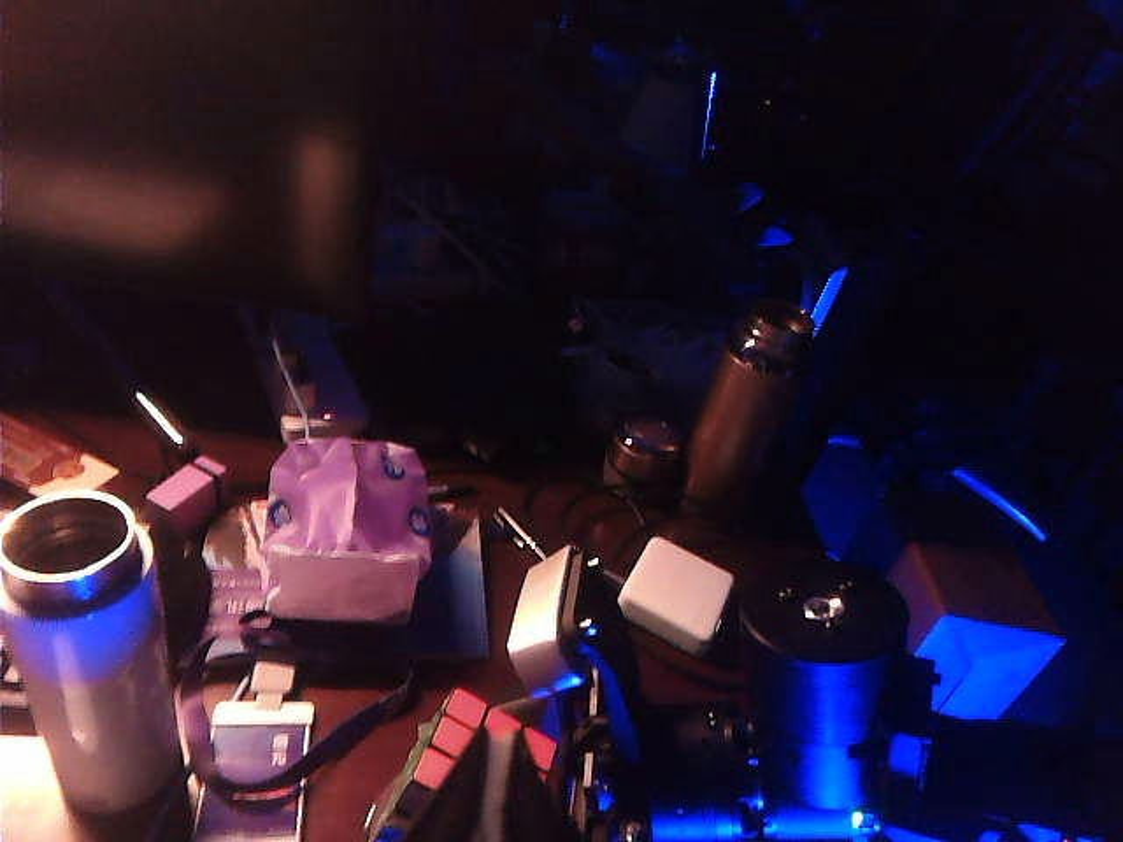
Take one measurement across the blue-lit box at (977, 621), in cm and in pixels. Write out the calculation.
Actual span: about 15.7 cm
Edges: (947, 544), (1010, 702)
Span in the image = sqrt((1010 - 947)^2 + (702 - 544)^2) = 170 px
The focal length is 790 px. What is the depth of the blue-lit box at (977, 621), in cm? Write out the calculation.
Depth = focal length * actual span / span in the image = 790 * 15.7 / 170 = 73.0 cm
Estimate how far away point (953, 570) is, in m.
0.73
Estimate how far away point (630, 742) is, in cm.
33.0
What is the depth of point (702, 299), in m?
0.98
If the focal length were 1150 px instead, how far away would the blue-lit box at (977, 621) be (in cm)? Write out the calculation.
Depth = focal length * actual span / span in the image = 1150 * 15.7 / 170 = 106.2 cm
